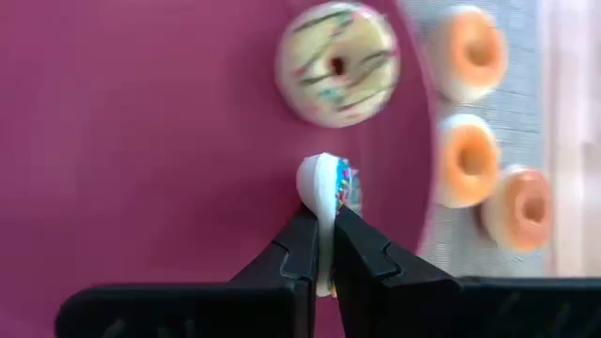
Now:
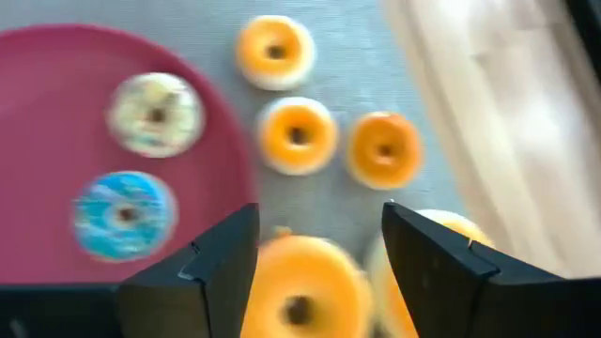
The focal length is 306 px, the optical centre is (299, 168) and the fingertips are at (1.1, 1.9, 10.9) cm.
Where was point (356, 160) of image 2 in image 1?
[503, 211]
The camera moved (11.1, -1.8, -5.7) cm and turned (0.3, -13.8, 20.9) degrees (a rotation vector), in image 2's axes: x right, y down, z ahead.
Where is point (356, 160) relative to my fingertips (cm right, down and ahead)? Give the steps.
In image 1: (503, 211)
Lens distortion: small
Without the rotation = (503, 211) rotated by (-0.3, 13.8, -20.9) degrees = (634, 114)
Parallax in x = 634 - 356 = 278 px
Pixels from centre = 634 - 299 = 335 px
Depth = (focal length * move right - pixels from centre * move ahead) / parallax = (306 * 11.1 - 335 * (-5.7)) / 278 = (3396.6 - (-1909.5)) / 278 = 5306.1 / 278 = 19.1 cm
Right of the camera = (x - centre x) * depth / focal length = (356 - 299) * 19.1 / 306 = 3.6 cm
Down from the camera = (y - centre y) * depth / focal length = (160 - 168) * 19.1 / 306 = -0.5 cm
From the fingertips = (right, down, depth) - fingertips = (3.6, -0.5, 19.1) - (1.1, 1.9, 10.9) = (2.5, -2.4, 8.2) cm
Between the fingers? no
